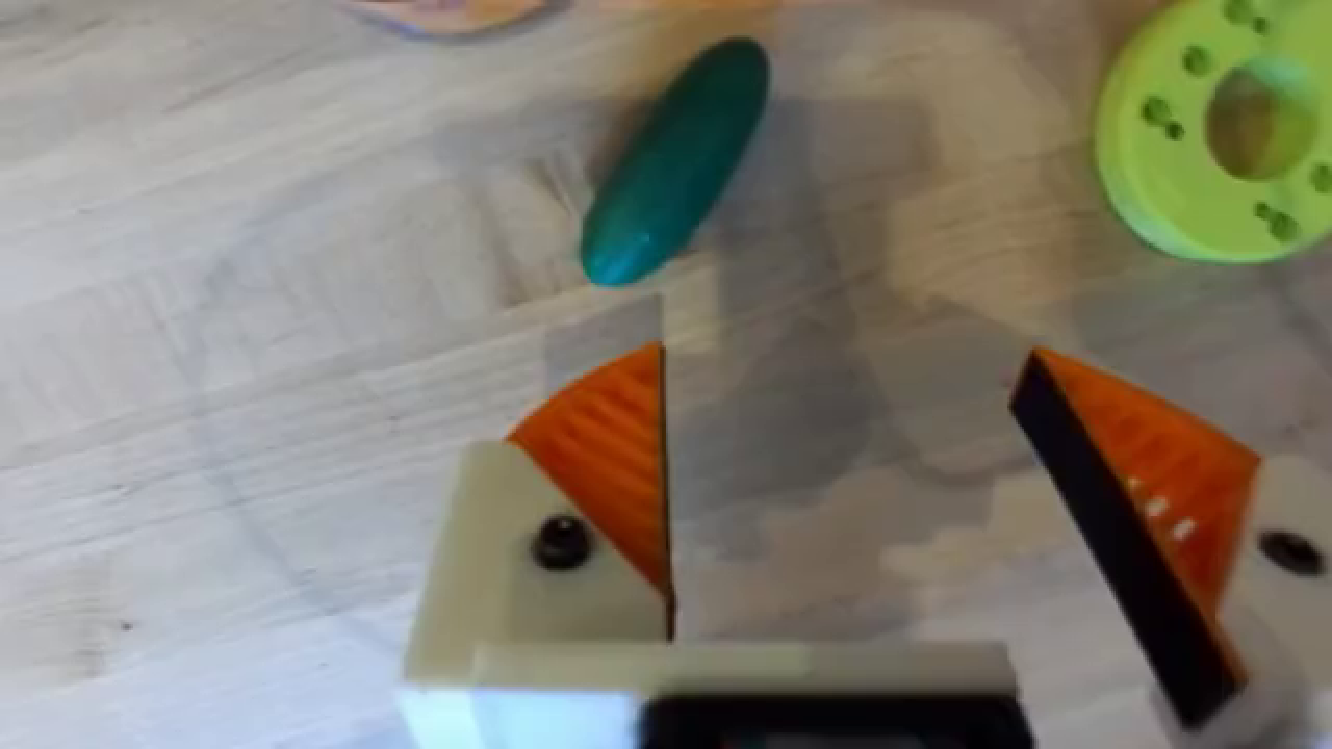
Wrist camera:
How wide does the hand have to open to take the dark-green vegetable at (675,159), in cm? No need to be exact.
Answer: 4 cm
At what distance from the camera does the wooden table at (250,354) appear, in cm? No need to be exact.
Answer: 27 cm
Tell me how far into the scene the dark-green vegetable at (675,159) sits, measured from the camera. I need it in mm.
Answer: 243 mm
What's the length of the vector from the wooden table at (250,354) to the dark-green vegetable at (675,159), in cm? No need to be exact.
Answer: 17 cm
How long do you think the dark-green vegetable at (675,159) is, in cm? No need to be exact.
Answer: 10 cm
